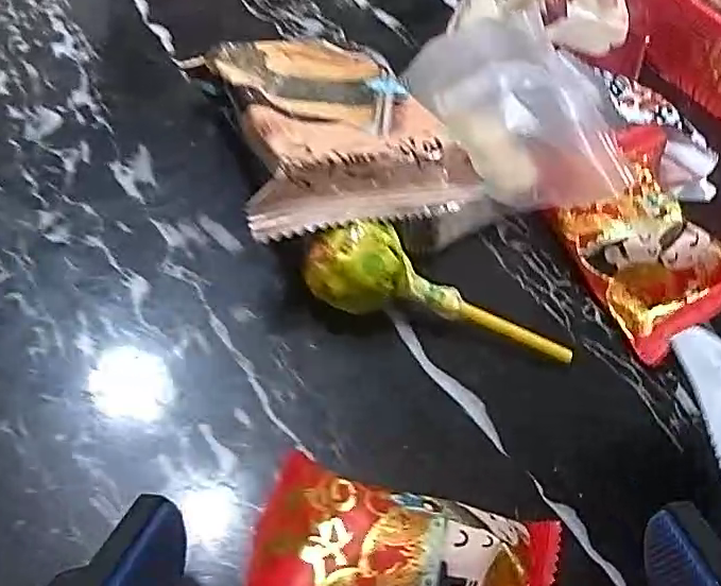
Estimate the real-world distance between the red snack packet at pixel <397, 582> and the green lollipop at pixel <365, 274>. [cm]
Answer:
around 8.0 centimetres
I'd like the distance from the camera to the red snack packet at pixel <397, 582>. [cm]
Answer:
around 10.5 centimetres
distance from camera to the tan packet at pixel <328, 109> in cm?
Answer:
around 18.7 centimetres
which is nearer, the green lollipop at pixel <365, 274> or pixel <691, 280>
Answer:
the green lollipop at pixel <365, 274>
